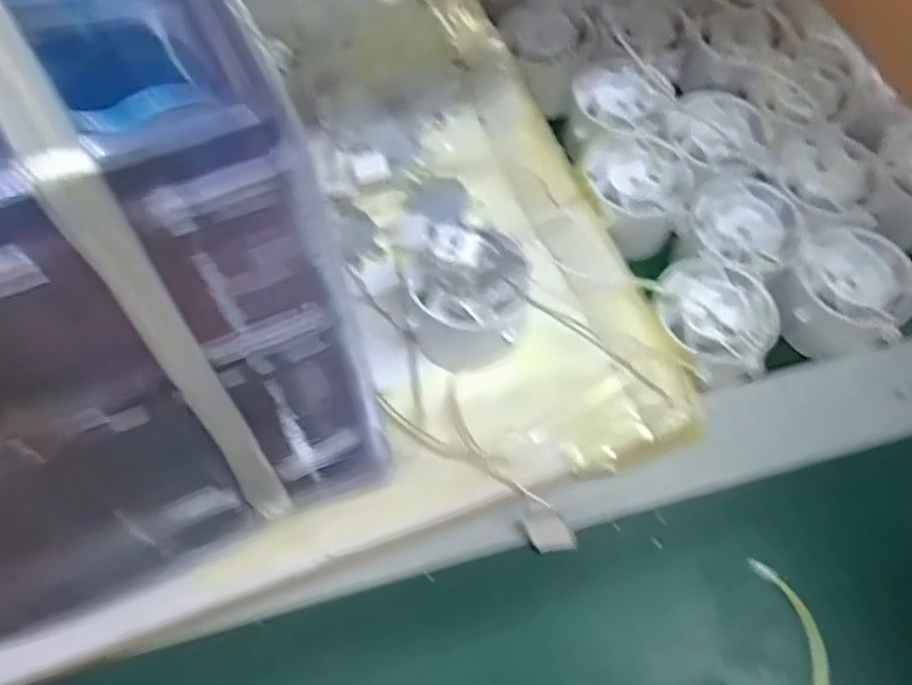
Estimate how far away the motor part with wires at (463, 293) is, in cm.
27.7
